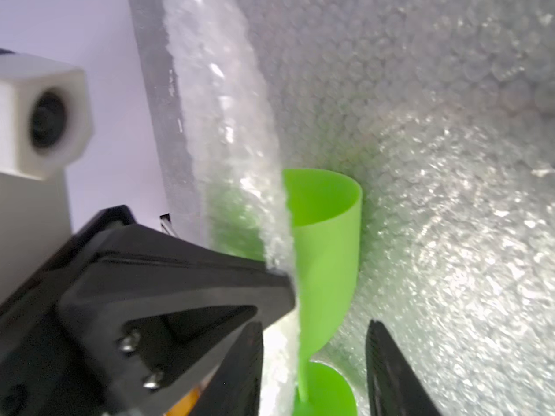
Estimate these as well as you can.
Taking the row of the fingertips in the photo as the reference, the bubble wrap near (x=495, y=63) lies above it.
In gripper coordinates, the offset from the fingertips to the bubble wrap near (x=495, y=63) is 7cm to the right, 7cm up and 6cm forward.
